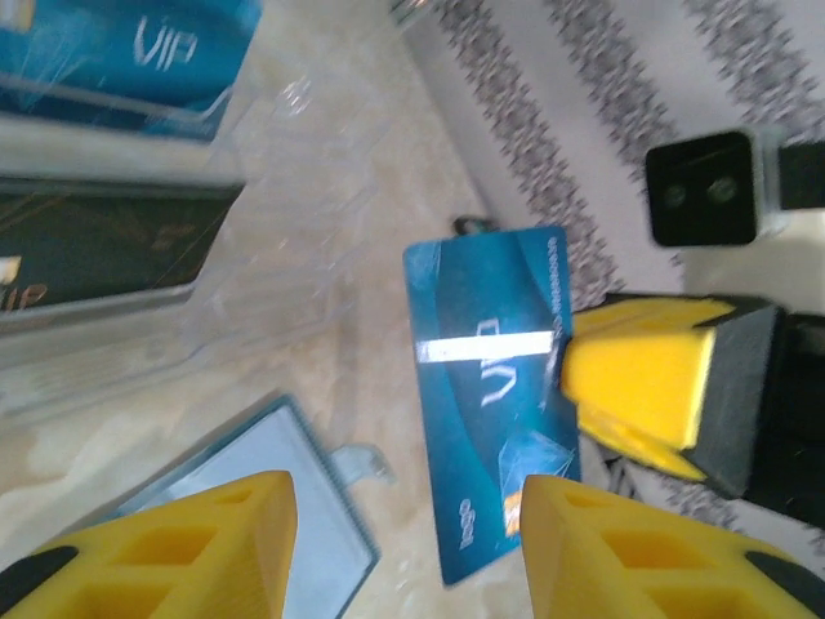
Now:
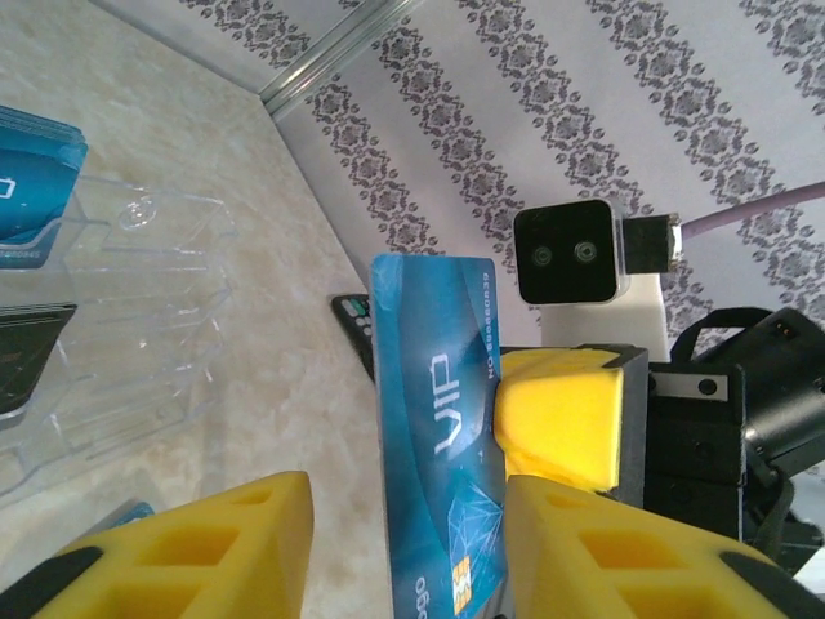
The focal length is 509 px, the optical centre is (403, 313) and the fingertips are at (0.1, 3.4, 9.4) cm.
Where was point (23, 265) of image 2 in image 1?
[197, 136]
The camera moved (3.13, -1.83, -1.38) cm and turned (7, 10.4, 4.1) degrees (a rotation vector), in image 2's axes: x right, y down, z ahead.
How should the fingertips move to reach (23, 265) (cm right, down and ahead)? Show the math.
Match in image 1: (197, 136)
Lens distortion: small
Corrected for the turn = (197, 136) rotated by (-7, -10.4, -4.1) degrees = (78, 209)
Parallax in y = 209 - 265 = -56 px
Pixels from centre = 209 - 313 = -104 px
Depth = (focal length * move down - pixels from centre * move ahead) / parallax = (509 * (-1.83) - (-104) * (-1.38)) / (-56) = (-931.47 - 143.52) / (-56) = -1074.99 / (-56) = 19.2 cm
Right of the camera ~ -14.5 cm
Down from the camera ~ -1.9 cm
Offset = (right, down, depth) - fingertips = (-14.5, -1.9, 19.2) - (0.1, 3.4, 9.4) = (-14.6, -5.3, 9.8) cm
Would the fingertips close on that exact spot? no
